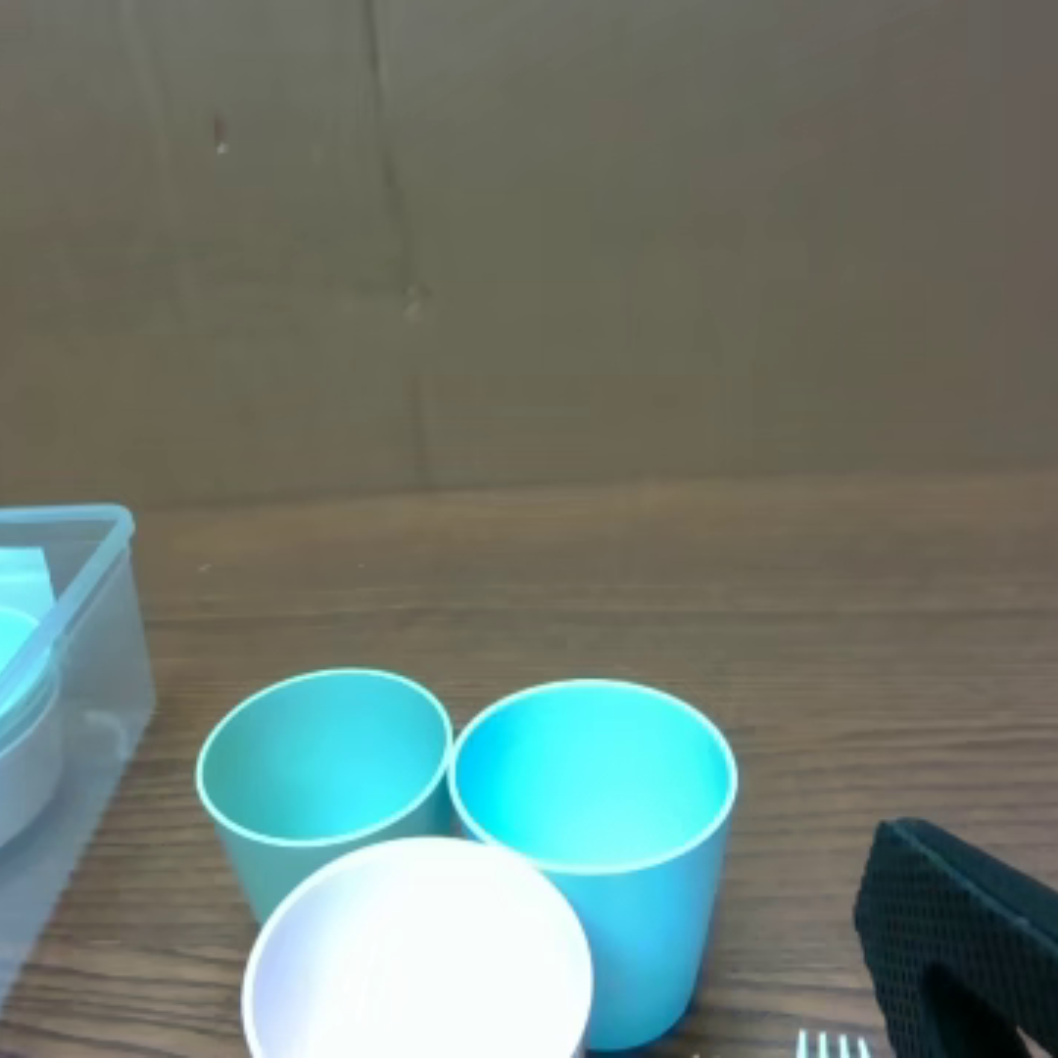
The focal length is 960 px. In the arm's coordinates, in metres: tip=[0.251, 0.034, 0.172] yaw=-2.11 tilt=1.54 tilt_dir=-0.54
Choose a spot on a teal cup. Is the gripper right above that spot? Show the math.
Teal cup: pixel (595, 765)
Spot straight below the gripper: below the picture
Offset right in the picture ≈ 0.046 m
Offset up in the picture ≈ 0.160 m
Picture right, in the arm's axes = (cos(yaw), sin(yaw)) = (cos(-2.11), sin(-2.11)) = (-0.513, -0.858)
Picture up, in the arm's axes = (-sin(yaw), cos(yaw)) = (0.858, -0.513)
Move = offset right × picture right + offset up × picture up = 0.046 × (-0.513, -0.858) + 0.160 × (0.858, -0.513) = (0.114, -0.122) m
Goal = tip + move = (0.251, 0.034) + (0.114, -0.122) = (0.365, -0.088) m
Length of the move = √(0.114² + (-0.122)²) = 0.167 m
Lined up (within 0.02 m)? 0.167 ≥ 0.02, so no
